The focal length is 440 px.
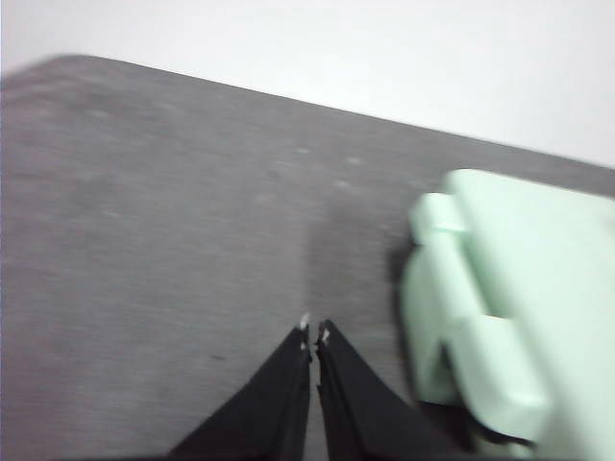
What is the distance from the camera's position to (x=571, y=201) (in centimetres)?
33.4

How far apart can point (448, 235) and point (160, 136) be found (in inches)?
13.37

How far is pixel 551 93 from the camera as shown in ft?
2.262

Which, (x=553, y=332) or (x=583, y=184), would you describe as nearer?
(x=553, y=332)

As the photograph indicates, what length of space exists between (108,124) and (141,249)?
22.6cm

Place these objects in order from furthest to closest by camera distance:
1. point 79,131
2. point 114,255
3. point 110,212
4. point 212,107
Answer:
point 212,107 > point 79,131 > point 110,212 > point 114,255

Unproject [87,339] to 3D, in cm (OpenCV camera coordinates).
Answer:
(-12.7, 6.1, 24.5)

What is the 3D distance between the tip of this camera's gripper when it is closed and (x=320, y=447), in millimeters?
132

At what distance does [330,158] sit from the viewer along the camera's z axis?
52.7 centimetres

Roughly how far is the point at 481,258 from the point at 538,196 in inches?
4.32

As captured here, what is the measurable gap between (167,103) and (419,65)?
0.372 m

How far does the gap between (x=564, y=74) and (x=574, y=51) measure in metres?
0.034

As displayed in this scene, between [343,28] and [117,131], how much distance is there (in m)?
0.357

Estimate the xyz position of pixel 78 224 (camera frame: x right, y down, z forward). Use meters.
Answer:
(-0.175, -0.005, 0.325)

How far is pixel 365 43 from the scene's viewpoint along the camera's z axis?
64.6 cm

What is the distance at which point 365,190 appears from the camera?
47.8cm

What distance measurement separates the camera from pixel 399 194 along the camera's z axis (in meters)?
0.487

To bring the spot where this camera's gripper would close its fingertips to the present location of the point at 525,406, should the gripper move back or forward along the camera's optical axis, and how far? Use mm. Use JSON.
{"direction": "forward", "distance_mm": 52}

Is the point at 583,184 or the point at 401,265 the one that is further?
the point at 583,184

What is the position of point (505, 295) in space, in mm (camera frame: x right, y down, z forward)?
(97, 33, 223)

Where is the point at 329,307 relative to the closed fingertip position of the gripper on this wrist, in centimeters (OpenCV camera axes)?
(0.9, 2.5, 18.7)

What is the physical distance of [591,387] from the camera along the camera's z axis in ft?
0.574

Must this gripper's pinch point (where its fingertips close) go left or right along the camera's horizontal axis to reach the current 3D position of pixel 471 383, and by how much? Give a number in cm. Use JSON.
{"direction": "right", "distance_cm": 6.8}

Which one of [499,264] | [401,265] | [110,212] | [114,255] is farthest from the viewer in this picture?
[401,265]

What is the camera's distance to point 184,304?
281 mm

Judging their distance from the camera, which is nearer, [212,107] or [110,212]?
[110,212]

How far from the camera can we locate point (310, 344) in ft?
0.914
